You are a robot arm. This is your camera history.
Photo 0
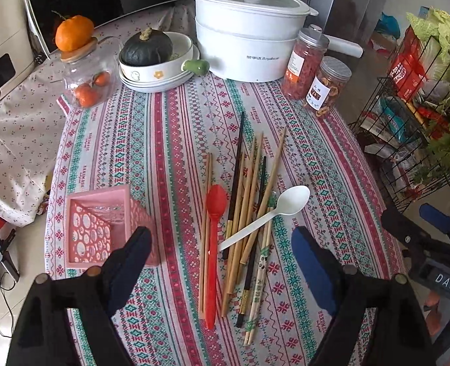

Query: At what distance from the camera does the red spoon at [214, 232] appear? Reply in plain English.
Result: Approximately 24.8 cm.
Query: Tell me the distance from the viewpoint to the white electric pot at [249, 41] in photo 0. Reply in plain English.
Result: Depth: 27.8 cm.
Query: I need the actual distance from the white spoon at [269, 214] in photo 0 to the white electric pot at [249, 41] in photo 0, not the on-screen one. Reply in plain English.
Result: Roughly 27.9 cm in a straight line.
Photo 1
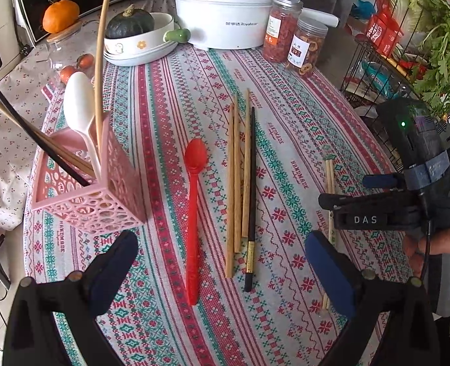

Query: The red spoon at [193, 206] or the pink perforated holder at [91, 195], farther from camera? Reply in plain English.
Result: The red spoon, I'd say.
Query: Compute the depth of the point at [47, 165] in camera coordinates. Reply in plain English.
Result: I'd estimate 12.5 cm.
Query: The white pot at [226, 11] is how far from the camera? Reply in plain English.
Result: Its depth is about 26.6 cm.
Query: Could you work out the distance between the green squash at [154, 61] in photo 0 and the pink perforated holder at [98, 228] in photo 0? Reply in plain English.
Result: Looks like 28.7 cm.
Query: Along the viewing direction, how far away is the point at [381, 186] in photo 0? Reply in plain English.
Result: It's roughly 42.8 cm from the lens.
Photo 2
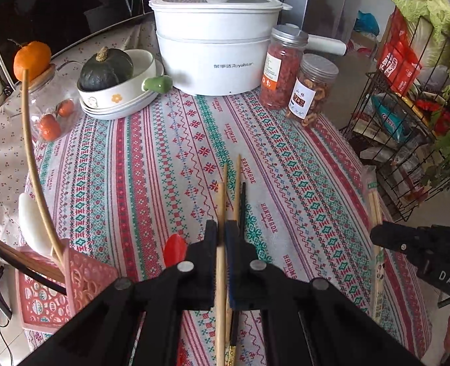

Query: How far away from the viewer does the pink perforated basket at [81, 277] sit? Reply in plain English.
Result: About 11.8 cm.
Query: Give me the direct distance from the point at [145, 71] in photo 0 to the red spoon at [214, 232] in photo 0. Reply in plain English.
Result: It's about 28.3 cm.
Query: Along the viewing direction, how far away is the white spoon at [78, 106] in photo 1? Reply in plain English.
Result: Maybe 12.2 cm.
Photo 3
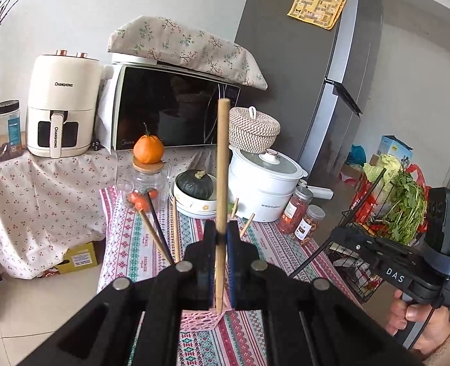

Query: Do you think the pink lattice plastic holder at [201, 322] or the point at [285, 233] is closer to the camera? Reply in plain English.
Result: The pink lattice plastic holder at [201, 322] is nearer the lens.
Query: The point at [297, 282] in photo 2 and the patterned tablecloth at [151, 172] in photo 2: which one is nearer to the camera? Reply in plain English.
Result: The point at [297, 282] in photo 2, it seems.
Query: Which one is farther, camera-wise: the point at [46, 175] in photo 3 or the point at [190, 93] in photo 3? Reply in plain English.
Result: The point at [190, 93] in photo 3.
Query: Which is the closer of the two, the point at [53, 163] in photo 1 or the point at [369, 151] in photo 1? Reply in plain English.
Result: Looks like the point at [53, 163] in photo 1.
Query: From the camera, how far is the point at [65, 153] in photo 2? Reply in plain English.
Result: I'd say 26.6 cm.
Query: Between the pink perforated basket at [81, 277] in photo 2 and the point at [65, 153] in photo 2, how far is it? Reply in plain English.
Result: The distance is about 25.2 cm.
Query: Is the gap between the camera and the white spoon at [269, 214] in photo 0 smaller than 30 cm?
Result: yes
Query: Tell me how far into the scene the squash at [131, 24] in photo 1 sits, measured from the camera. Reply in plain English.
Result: That's 25.3 cm.
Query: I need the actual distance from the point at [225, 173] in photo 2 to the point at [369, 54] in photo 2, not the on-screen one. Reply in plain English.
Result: It's about 257.6 cm.
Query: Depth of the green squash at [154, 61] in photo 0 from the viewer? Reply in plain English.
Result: I'd say 29.5 cm.
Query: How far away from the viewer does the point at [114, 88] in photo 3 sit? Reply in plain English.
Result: Depth: 43.8 cm.
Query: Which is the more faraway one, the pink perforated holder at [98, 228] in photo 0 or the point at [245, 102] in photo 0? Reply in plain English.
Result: The point at [245, 102] in photo 0 lies farther out.
